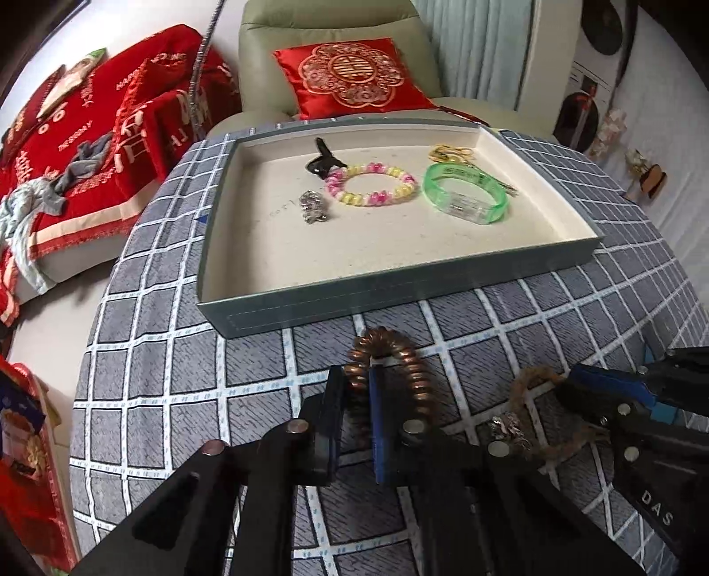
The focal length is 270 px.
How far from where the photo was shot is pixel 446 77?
853 millimetres

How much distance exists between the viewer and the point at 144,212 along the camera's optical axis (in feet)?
0.691

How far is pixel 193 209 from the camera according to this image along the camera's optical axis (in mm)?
214

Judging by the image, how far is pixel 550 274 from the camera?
0.171m

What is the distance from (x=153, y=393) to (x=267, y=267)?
0.350ft

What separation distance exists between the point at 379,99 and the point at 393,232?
67.9cm

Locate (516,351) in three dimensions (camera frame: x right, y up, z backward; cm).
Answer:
(9.1, -2.8, -13.6)

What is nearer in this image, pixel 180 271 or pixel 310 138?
pixel 180 271

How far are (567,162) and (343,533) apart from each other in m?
0.554

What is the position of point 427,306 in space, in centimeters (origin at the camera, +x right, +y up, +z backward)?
(4.0, -0.2, -15.3)

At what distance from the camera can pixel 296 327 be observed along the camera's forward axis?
0.477ft

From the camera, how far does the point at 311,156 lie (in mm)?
254

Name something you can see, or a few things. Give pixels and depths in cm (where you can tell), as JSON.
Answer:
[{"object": "copper-brown spiral coil bracelet", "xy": [419, 386]}, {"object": "grey checked tablecloth", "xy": [177, 355], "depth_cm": 13.5}]

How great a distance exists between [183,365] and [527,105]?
4.127 feet

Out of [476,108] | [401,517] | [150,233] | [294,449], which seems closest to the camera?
[294,449]

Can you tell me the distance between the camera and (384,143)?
266mm

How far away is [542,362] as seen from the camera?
132 millimetres

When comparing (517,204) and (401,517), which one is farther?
(517,204)
